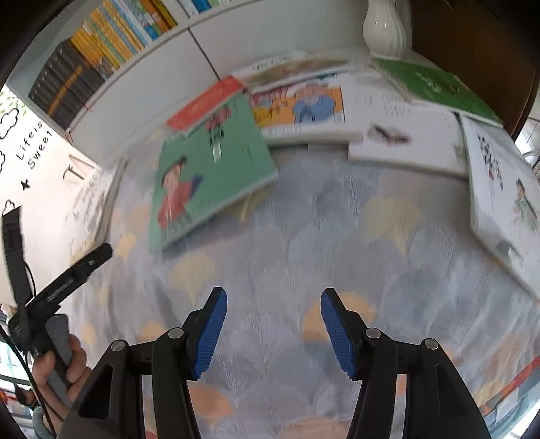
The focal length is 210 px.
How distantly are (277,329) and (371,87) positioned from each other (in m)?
0.303

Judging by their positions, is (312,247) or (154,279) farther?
(154,279)

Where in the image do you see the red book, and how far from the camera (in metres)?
[206, 103], 0.305 metres

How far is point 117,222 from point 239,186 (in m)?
0.251

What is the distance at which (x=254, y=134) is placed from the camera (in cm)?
19.8

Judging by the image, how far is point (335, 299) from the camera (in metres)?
0.102

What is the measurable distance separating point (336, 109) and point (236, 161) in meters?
0.129

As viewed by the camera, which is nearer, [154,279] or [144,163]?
[154,279]

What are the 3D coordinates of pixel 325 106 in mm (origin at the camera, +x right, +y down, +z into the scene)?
(64, -150, 202)

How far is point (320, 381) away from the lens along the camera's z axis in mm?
128

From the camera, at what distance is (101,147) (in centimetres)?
44.2

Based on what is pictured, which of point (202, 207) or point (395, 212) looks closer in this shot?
point (395, 212)

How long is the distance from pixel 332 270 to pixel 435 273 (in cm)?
9.0

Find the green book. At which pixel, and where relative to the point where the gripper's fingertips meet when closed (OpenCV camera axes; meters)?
(209,165), offset (-0.066, -0.112, 0.079)

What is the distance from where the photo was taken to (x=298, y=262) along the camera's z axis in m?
0.169

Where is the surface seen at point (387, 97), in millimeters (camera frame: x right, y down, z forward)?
(146, -174, 189)

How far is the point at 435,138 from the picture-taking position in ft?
0.503

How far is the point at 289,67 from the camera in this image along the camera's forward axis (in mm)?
257

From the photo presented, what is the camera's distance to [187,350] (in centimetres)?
6.7
